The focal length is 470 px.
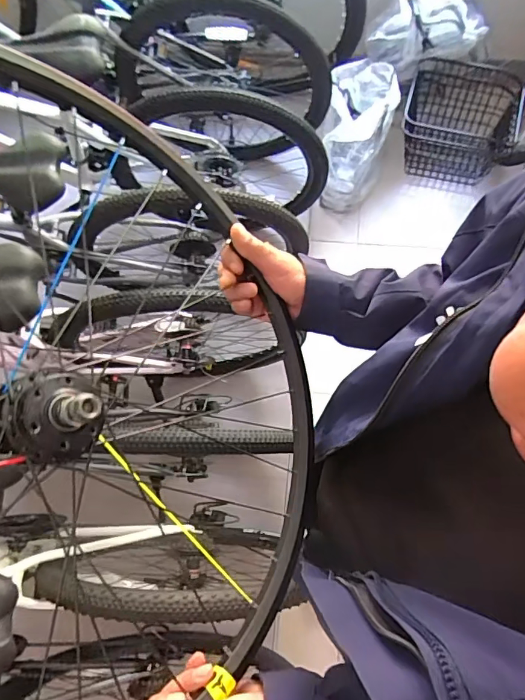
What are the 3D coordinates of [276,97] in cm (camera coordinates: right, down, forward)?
(4.7, -77.4, 147.3)

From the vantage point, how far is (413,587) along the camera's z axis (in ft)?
0.978

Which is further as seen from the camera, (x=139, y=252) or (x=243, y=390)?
(x=243, y=390)

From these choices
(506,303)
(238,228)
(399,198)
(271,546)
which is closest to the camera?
(506,303)

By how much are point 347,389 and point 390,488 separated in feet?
0.522

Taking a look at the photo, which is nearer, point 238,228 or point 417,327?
point 417,327

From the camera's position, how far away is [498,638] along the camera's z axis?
22.4cm

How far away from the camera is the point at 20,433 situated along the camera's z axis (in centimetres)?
31.8

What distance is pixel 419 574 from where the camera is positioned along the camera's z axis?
0.977 ft

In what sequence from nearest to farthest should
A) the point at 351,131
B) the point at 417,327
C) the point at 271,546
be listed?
the point at 417,327, the point at 271,546, the point at 351,131

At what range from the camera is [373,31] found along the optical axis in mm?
1517

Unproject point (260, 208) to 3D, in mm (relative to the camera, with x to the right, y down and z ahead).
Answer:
(-1, -321, 1080)

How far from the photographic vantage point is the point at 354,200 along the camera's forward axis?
1693mm

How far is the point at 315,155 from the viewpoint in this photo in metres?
1.314

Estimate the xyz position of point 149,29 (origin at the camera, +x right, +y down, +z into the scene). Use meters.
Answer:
(-0.316, -0.904, 1.375)

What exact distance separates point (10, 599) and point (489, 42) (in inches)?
74.89

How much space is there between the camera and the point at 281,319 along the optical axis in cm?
53.6

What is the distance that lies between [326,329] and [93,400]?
312 millimetres

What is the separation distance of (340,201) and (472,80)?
1.810 ft

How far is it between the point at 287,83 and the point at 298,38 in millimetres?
201

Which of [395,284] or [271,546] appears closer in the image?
[395,284]

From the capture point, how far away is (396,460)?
1.105ft

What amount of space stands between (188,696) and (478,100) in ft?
5.925
